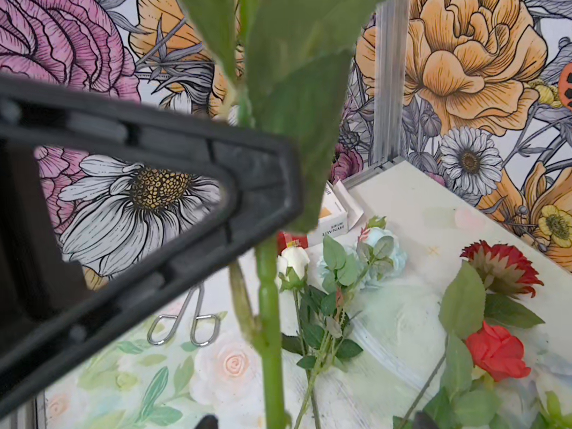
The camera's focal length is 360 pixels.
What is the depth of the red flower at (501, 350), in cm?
43.4
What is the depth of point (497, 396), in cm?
39.7
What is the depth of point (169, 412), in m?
0.440
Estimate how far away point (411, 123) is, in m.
0.694
